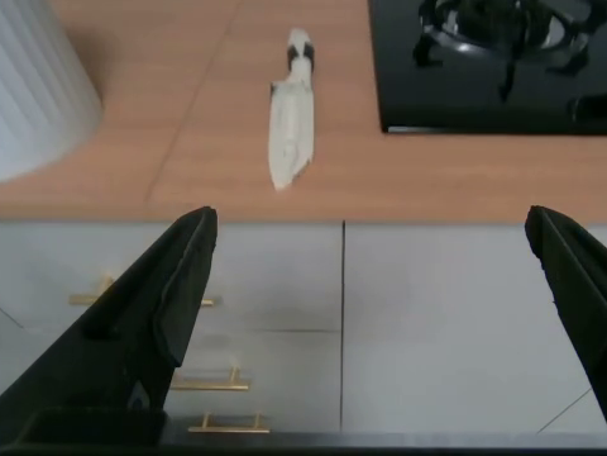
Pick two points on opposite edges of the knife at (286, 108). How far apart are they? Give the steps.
Real span: about 4.2 cm
Endpoints: (271, 108), (314, 108)
Span in pixels = 314 - 271 = 43 px
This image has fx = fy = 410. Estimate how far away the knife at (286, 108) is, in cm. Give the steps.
Distance from the camera = focal length * real span / span in pixels = 410 * 4.2 / 43 = 40.0 cm
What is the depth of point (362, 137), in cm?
39.4
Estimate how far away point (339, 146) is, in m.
0.384
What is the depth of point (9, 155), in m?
0.337
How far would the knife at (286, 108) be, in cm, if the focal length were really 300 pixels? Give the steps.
Distance from the camera = focal length * real span / span in pixels = 300 * 4.2 / 43 = 29.3 cm
